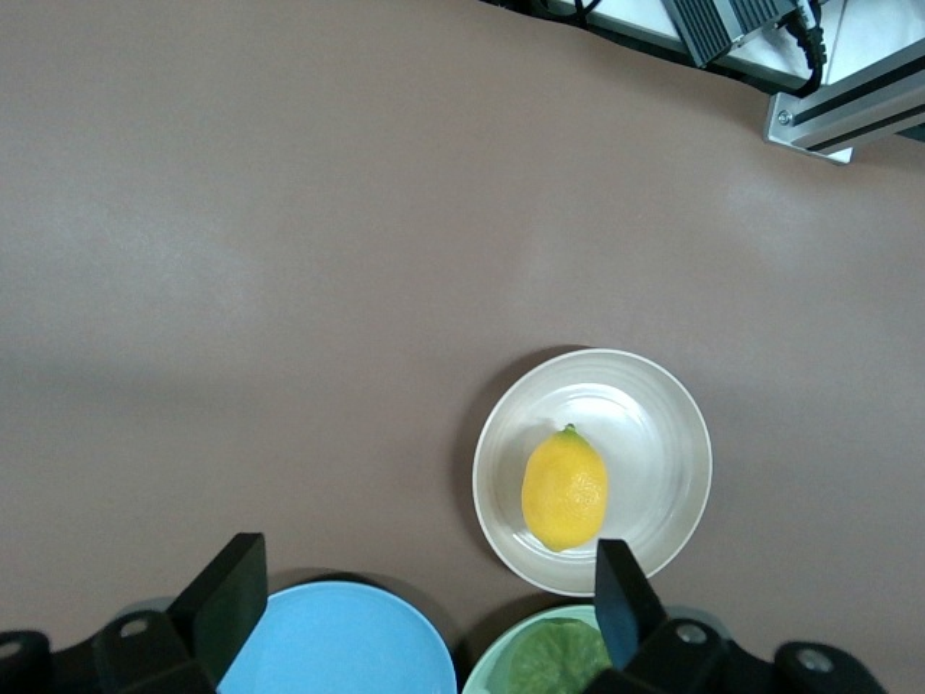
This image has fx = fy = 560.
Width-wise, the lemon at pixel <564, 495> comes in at 0.071 metres.
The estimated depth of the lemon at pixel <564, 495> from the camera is 0.393 metres.
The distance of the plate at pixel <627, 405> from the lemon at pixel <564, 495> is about 0.103 metres.
